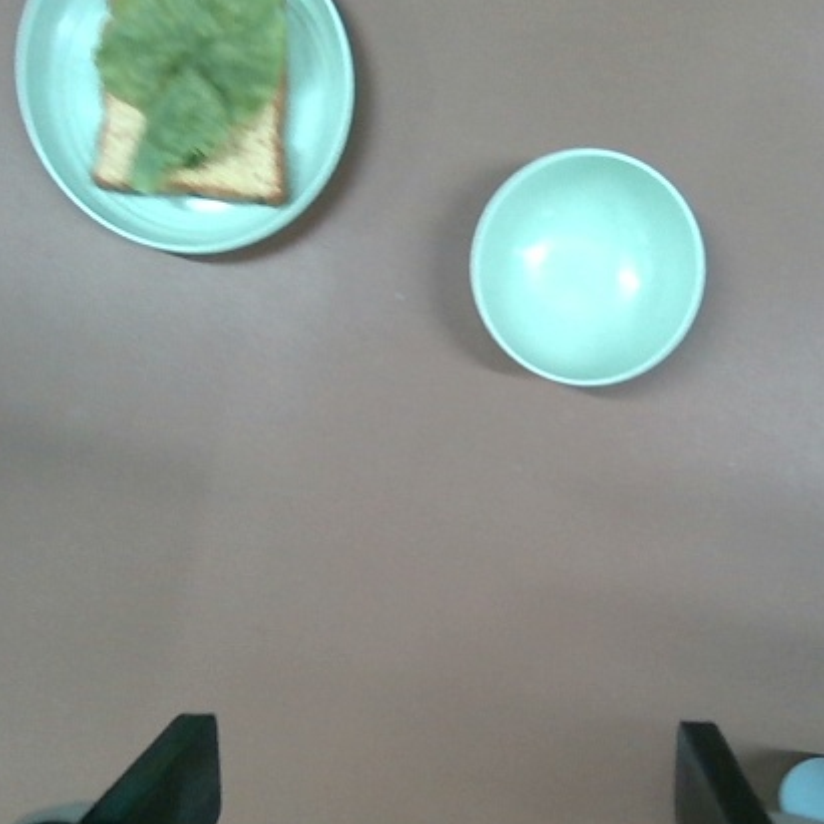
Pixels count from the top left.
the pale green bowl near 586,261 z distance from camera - 49.6cm
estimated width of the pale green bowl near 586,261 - 13.5cm
